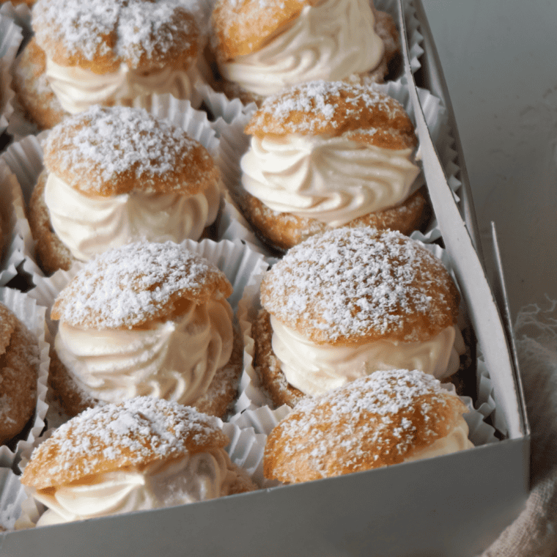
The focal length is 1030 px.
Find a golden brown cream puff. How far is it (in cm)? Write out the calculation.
Location: (131, 462)
Opposite edges: (21, 478), (223, 451)
Apparent size = √((223 − 21)² + (478 − 451)²) = 204 px
Actual size ≈ 5.3 cm
Depth = focal length × actual size / apparent size = 1030 × 5.3 / 204 = 26.8 cm
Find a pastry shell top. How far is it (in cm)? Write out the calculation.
Location: (121, 440)
Opposite edges: (26, 467), (215, 418)
Apparent size = √((215 − 26)² + (467 − 418)²) = 195 px
Actual size ≈ 5.1 cm
Depth = focal length × actual size / apparent size = 1030 × 5.1 / 195 = 26.9 cm
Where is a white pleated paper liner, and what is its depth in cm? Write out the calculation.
Location: (253, 380)
Opposite edges: (244, 347), (481, 362)
Apparent size = √((481 − 244)² + (362 − 347)²) = 237 px
Actual size ≈ 7.7 cm
Depth = focal length × actual size / apparent size = 1030 × 7.7 / 237 = 33.5 cm
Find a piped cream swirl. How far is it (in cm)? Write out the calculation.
Location: (140, 488)
Opposite edges: (37, 500), (231, 470)
Apparent size = √((231 − 37)² + (500 − 470)²) = 196 px
Actual size ≈ 5.1 cm
Depth = focal length × actual size / apparent size = 1030 × 5.1 / 196 = 26.8 cm
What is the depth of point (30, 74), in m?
0.430
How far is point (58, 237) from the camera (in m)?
0.376
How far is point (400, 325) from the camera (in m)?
0.309
